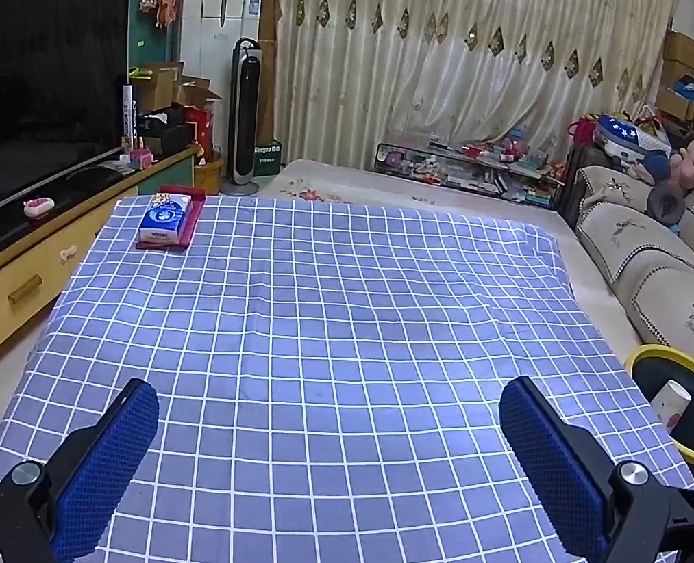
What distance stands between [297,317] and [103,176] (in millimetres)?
1601

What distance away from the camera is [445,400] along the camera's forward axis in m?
0.342

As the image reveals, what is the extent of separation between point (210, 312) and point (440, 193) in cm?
221.4

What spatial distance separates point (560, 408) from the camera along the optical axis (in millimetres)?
344

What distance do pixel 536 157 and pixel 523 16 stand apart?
101.0 centimetres

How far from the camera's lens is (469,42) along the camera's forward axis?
245.9 centimetres

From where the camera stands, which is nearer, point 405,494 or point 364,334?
point 405,494

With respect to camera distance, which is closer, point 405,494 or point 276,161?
point 405,494

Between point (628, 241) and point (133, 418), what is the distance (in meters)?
2.011

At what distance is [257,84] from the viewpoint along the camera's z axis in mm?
2288

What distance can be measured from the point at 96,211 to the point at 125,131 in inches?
22.70

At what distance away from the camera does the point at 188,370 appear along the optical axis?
329 mm

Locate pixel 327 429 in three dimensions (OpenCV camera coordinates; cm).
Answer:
(-1.4, 11.1, 30.2)

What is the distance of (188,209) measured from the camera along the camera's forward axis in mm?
522

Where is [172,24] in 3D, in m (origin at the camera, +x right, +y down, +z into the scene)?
(-1.054, -1.576, 2.074)

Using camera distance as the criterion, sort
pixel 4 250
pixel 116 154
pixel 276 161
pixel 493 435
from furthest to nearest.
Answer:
pixel 276 161, pixel 116 154, pixel 4 250, pixel 493 435

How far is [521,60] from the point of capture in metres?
2.436

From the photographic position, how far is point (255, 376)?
336 mm

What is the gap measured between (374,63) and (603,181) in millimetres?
1691

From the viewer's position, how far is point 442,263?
540 millimetres

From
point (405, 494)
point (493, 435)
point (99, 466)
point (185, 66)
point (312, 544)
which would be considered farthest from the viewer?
point (185, 66)

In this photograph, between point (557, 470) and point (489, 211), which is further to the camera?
point (489, 211)

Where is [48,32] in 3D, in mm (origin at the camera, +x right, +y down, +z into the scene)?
(-1168, -984, 1131)
